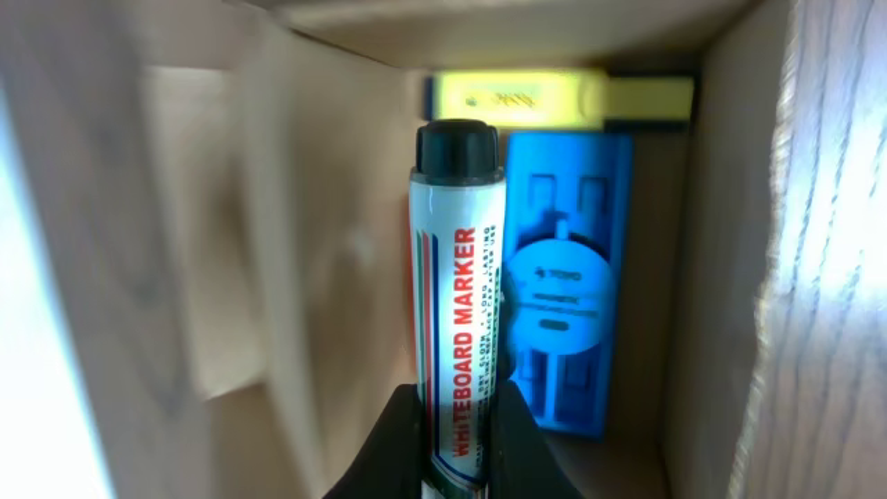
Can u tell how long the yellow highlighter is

Roughly 114 mm.

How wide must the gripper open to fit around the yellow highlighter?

Roughly 24 mm.

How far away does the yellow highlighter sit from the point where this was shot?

Roughly 193 mm.

